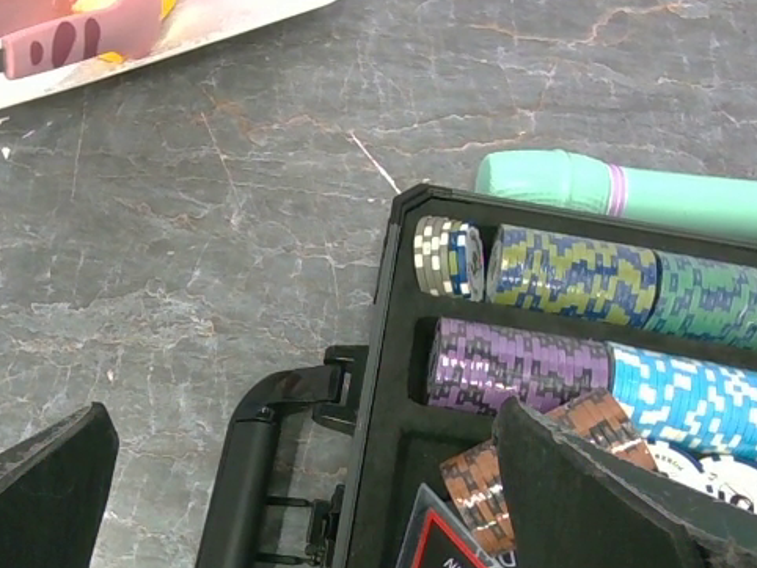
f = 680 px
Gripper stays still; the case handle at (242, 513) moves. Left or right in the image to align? Right
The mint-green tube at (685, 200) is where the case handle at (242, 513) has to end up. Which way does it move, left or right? Right
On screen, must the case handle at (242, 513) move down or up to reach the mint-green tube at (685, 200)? Up
